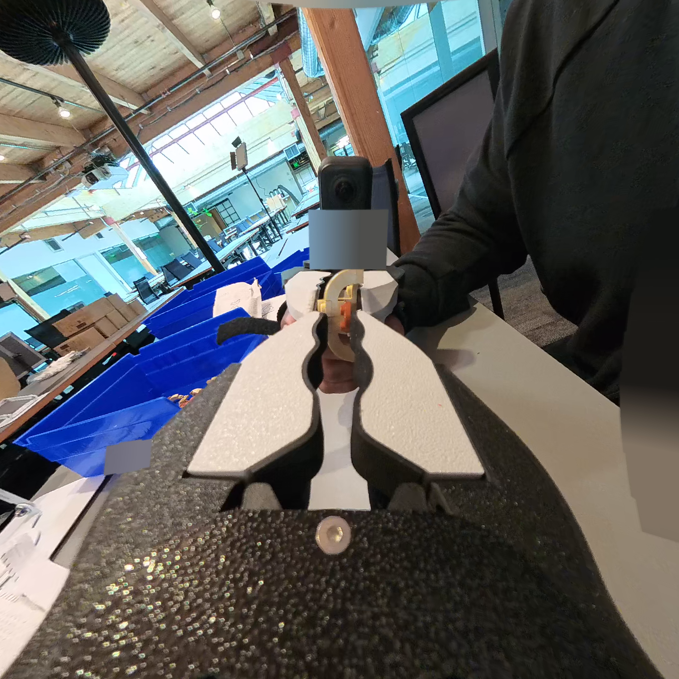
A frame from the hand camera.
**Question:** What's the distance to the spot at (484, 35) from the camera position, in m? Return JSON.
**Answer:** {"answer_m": 2.20}

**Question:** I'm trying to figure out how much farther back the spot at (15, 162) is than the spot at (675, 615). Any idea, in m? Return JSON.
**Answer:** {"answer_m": 4.43}

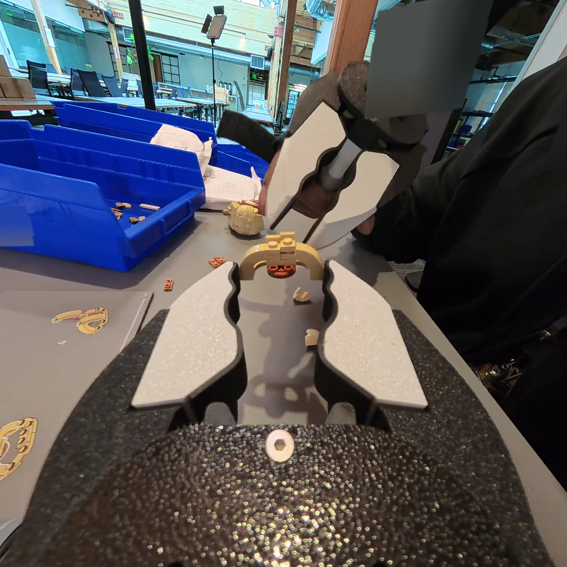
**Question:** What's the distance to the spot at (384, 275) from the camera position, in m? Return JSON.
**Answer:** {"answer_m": 0.35}

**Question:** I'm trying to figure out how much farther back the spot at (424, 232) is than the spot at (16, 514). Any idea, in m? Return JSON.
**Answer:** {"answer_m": 0.26}

